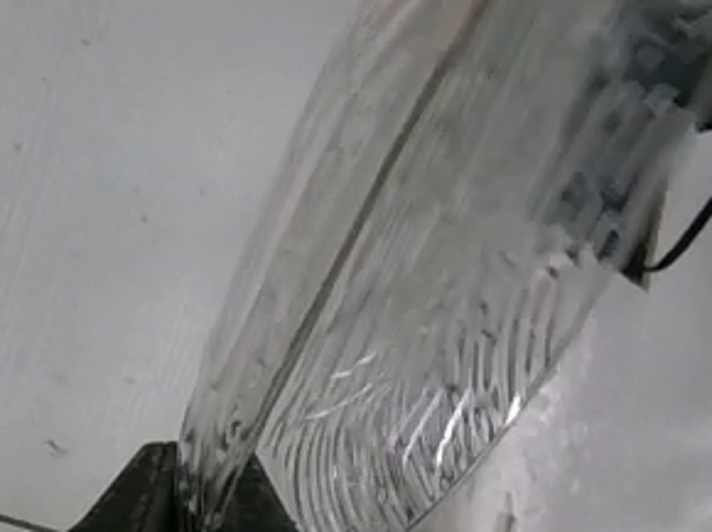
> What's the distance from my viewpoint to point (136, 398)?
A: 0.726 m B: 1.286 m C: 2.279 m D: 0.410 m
D
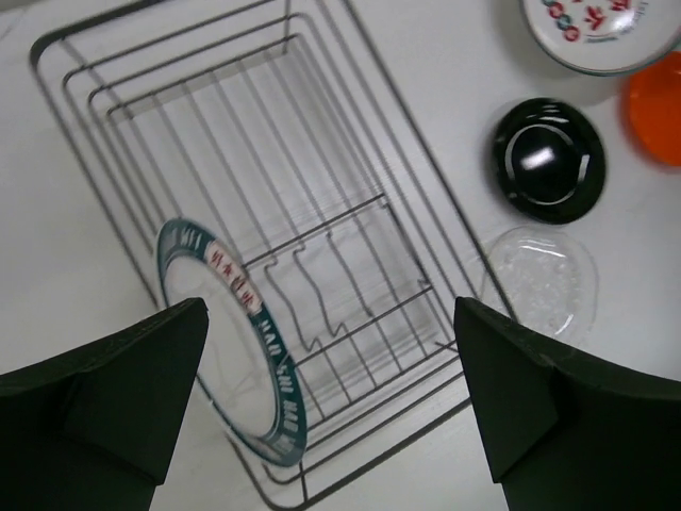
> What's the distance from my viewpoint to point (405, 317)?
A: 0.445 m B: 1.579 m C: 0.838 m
A
